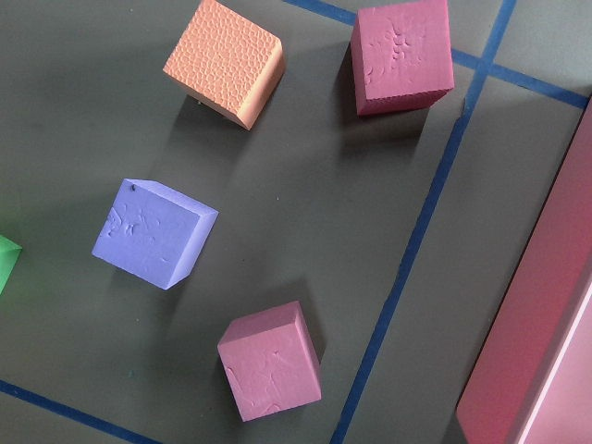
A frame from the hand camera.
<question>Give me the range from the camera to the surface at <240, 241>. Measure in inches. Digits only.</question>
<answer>14.2</answer>
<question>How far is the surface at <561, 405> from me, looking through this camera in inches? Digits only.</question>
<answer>14.0</answer>
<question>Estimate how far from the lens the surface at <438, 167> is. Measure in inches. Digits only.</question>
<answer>13.8</answer>
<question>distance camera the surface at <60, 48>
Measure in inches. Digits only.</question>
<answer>14.0</answer>
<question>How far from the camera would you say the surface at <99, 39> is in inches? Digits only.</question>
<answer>14.0</answer>
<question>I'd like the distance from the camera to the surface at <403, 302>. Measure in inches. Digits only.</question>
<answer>14.1</answer>
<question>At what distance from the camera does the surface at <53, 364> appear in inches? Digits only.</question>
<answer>14.6</answer>
